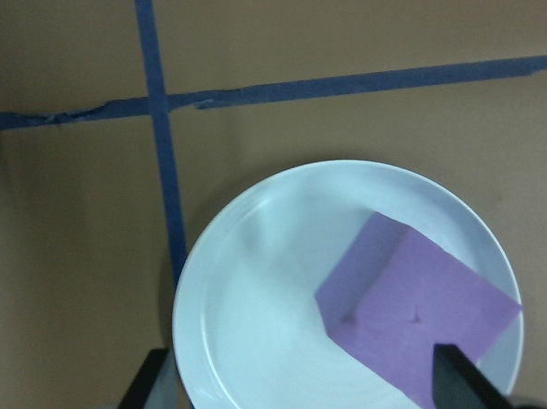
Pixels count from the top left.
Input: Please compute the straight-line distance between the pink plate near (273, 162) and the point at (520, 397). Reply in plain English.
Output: I can't spot any pink plate.
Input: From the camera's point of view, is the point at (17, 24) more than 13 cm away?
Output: yes
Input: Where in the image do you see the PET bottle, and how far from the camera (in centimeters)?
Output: No PET bottle in view, so I can't say.
